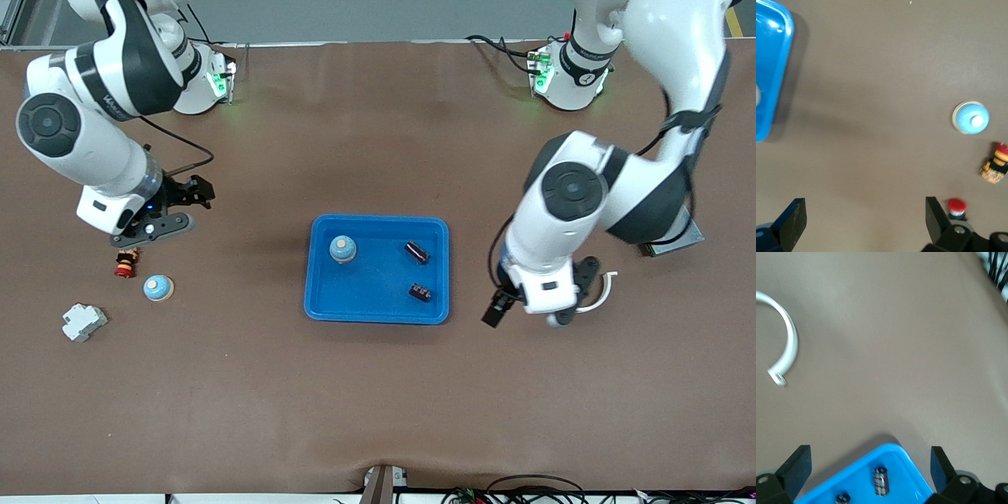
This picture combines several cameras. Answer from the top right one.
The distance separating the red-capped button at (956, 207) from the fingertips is 333 mm.
